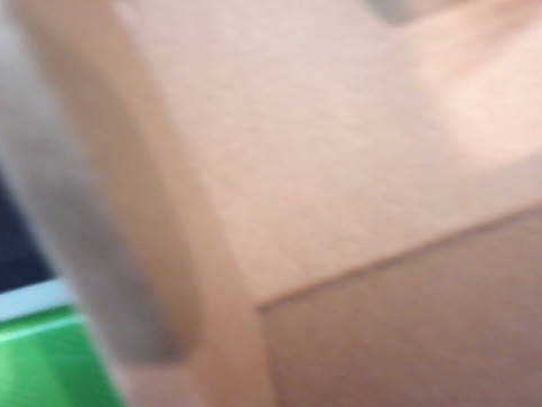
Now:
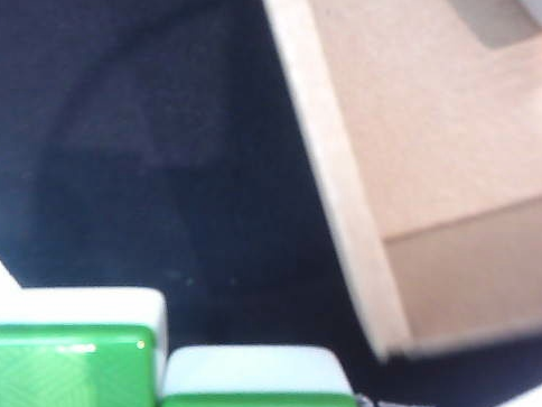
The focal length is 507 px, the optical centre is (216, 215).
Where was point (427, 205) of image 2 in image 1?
[331, 249]
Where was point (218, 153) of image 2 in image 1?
hidden
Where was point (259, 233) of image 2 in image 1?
hidden
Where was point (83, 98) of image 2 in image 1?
out of view
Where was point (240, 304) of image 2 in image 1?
hidden
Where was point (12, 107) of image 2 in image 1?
out of view
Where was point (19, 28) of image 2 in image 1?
out of view
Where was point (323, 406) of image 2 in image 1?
moved
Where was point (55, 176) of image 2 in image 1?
out of view
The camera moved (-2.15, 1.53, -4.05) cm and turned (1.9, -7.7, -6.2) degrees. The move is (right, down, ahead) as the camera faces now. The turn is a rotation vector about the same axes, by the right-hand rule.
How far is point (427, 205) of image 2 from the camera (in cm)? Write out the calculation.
Match in image 1: (331, 249)
Lens distortion: small
With the camera's turn undone = (331, 249) rotated by (-1.9, 7.7, 6.2) degrees = (400, 284)
Shift in y = 284 - 205 = 79 px
Pixels from centre = 284 - 215 = 69 px
Depth = (focal length * move down - pixels from centre * move ahead) / shift = (507 * 1.53 - 69 * (-4.05)) / 79 = (775.71 - (-279.45)) / 79 = 1055.16 / 79 = 13.4 cm
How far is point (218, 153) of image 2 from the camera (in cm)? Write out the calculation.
Match in image 1: hidden, so can't triangulate
Depth: about 14.1 cm
